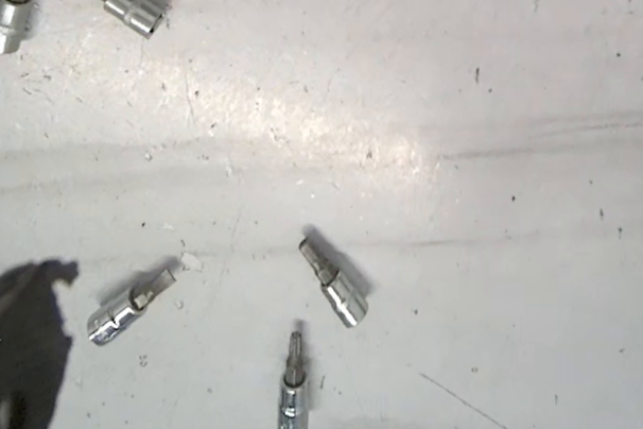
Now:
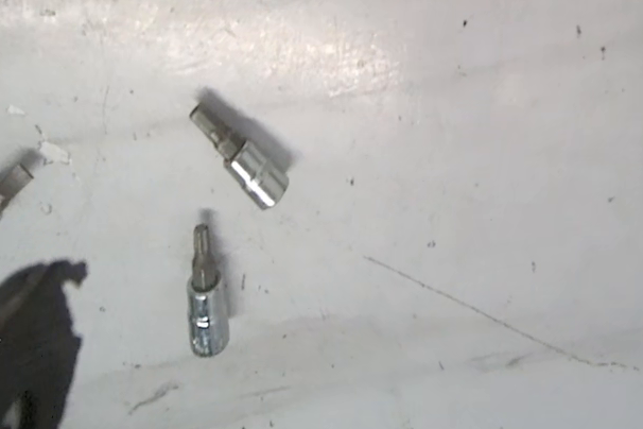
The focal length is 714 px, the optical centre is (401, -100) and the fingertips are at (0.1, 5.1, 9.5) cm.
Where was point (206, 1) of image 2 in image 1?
[320, 161]
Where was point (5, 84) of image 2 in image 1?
[164, 206]
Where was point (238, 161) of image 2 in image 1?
[332, 287]
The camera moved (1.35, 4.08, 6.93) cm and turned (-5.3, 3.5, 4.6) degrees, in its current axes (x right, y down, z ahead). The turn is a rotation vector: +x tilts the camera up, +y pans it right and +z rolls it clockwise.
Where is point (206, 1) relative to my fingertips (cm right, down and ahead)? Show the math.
Same point in image 1: (320, 161)
Lens distortion: small, but non-square pixels can throw off triangulation
Depth by eye ≈ 19.1 cm
Right of the camera ≈ -5.2 cm
Down from the camera ≈ 2.5 cm
Offset = (right, down, depth) - fingertips = (-5.2, 2.5, 19.1) - (0.1, 5.1, 9.5) = (-5.3, -2.6, 9.6) cm
If I closed now, would that point be between the fingertips? no
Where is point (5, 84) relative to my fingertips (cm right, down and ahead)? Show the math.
Same point in image 1: (164, 206)
Lens distortion: small
Without the rotation = (164, 206) rotated by (5.3, -3.5, -4.6) degrees = (147, 155)
Disparity in x = 147 - 5 = 142 px
Pixels from centre = 147 - 401 = -254 px
Depth = (focal length * move right - pixels from centre * move ahead) / disparity = (714 * 1.35 - (-254) * 6.93) / 142 = (963.9 - (-1760.22)) / 142 = 2724.12 / 142 = 19.2 cm
Right of the camera ≈ -10.7 cm
Down from the camera ≈ 4.6 cm
Offset = (right, down, depth) - fingertips = (-10.7, 4.6, 19.2) - (0.1, 5.1, 9.5) = (-10.8, -0.5, 9.7) cm
If I closed now, would that point be between the fingertips? no
